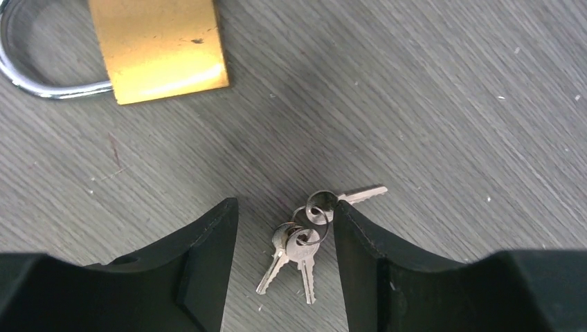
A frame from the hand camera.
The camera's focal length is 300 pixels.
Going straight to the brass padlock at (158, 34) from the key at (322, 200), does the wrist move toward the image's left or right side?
left

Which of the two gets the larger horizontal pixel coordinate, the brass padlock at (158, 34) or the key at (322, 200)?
the key

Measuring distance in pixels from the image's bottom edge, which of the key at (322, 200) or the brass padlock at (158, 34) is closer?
the key

